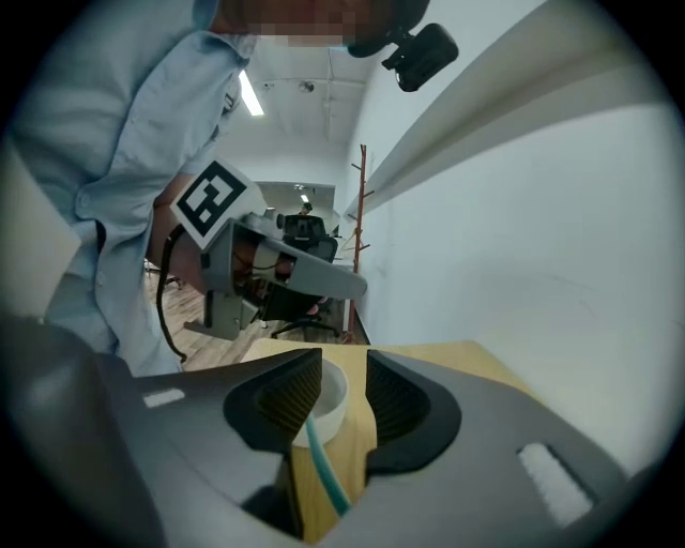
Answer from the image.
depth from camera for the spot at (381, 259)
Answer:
About 126.4 centimeters
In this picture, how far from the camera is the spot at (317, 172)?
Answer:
About 339.2 centimeters
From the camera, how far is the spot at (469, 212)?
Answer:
About 42.9 centimeters
